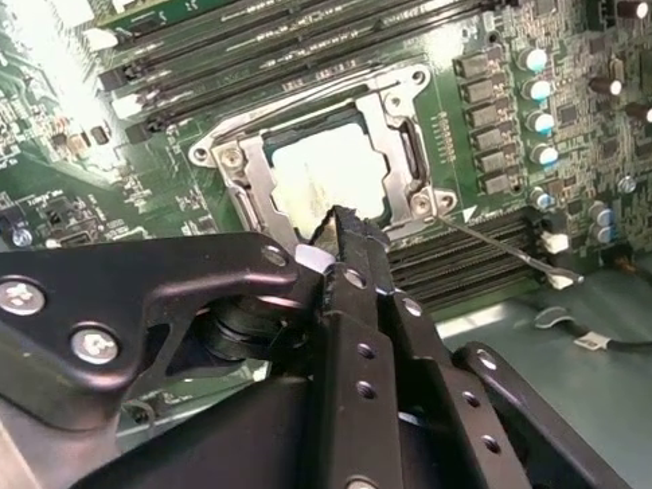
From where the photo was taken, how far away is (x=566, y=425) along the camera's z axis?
10.5cm

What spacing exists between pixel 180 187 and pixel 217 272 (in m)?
0.14

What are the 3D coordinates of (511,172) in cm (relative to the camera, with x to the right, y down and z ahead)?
(8.2, -3.2, 23.9)

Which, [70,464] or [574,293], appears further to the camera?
[574,293]

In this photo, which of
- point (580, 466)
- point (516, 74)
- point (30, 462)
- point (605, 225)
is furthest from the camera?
point (605, 225)

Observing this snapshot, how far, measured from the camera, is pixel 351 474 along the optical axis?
0.06 meters

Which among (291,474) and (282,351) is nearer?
(291,474)

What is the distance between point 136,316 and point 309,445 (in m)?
0.03

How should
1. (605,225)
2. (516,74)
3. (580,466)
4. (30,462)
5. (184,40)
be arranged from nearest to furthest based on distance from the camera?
(30,462) < (580,466) < (184,40) < (516,74) < (605,225)

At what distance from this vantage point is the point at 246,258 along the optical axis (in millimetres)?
105

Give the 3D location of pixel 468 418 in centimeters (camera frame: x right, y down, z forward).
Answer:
(2.3, 2.8, 8.5)

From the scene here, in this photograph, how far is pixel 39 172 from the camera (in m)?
0.22

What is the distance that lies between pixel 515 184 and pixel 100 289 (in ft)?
0.67

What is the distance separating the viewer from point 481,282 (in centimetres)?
26.1

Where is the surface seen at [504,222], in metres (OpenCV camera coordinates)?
(0.082, -0.010, 0.247)

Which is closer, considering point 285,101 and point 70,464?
point 70,464

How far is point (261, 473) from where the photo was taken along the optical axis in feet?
0.22

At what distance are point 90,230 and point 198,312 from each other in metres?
0.15

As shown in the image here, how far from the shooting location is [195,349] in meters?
0.10

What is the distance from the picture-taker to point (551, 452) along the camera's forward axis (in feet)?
0.32

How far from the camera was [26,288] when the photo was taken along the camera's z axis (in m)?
0.07

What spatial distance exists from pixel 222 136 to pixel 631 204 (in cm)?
19.0

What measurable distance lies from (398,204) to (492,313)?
0.268ft
